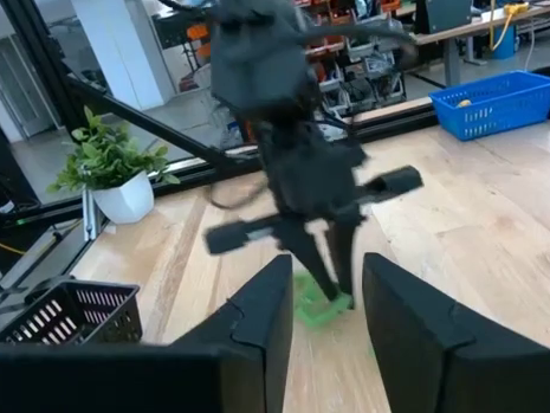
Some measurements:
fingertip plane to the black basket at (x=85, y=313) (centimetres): 23
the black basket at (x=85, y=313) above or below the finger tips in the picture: below
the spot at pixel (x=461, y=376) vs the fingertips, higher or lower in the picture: lower
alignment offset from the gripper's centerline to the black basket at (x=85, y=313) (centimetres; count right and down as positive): -22, 19
